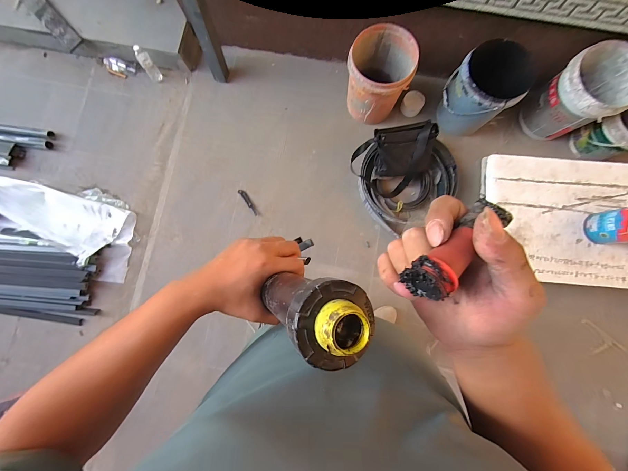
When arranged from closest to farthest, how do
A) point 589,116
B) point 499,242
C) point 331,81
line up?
point 499,242
point 589,116
point 331,81

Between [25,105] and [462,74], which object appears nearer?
[462,74]

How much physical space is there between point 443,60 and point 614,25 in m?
0.600

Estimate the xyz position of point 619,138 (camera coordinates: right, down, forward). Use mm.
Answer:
(1354, -430, 1167)

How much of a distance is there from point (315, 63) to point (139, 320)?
1.630m

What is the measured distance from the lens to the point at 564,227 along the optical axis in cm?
120.3

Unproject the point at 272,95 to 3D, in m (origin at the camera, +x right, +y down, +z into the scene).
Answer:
(-0.237, -0.807, 1.516)

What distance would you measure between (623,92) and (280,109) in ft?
5.179

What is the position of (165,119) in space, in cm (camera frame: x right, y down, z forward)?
(-86.6, -67.9, 153.9)

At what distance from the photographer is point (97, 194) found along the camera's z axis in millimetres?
1497

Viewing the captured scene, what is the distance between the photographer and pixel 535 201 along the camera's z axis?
123.1cm

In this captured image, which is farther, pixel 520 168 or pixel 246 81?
pixel 246 81

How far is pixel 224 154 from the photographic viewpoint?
1.465 meters

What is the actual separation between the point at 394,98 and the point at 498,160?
0.574m

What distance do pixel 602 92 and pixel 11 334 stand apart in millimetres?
3222

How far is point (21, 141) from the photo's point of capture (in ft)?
4.876

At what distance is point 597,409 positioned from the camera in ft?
4.181

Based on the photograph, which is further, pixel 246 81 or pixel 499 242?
pixel 246 81

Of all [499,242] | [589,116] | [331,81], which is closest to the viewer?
[499,242]

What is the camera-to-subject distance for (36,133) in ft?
4.844

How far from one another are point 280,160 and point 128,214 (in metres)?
0.888

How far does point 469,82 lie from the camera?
1.136 meters

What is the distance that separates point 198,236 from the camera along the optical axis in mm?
1442
